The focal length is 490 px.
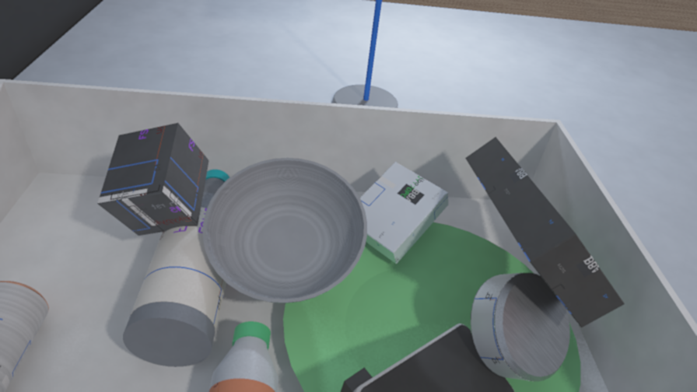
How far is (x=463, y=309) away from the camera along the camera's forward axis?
0.47 m

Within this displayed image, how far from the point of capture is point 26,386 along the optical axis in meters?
0.38

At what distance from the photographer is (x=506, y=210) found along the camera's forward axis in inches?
15.80

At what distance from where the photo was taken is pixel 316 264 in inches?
17.80

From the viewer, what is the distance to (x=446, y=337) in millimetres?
395

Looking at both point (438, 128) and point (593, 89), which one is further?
point (593, 89)

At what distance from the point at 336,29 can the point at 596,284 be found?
31.23 inches

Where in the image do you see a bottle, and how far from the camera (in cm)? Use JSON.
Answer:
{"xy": [178, 295], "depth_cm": 37.8}

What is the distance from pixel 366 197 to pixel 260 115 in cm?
14.6

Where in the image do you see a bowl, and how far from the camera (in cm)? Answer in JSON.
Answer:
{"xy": [285, 230], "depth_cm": 46.8}

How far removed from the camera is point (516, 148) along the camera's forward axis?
1.856 ft

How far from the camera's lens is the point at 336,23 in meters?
1.03

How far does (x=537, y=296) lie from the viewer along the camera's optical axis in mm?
395

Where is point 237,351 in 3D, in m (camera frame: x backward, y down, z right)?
(-0.372, 0.119, -0.085)

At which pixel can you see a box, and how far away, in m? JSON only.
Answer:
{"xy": [155, 180], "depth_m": 0.401}

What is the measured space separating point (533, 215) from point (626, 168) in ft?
1.39

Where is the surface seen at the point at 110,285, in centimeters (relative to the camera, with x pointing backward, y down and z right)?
(-46.1, 8.4, -22.5)

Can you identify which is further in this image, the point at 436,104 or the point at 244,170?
the point at 436,104

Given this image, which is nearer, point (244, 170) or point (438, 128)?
point (244, 170)

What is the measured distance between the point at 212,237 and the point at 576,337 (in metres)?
0.35
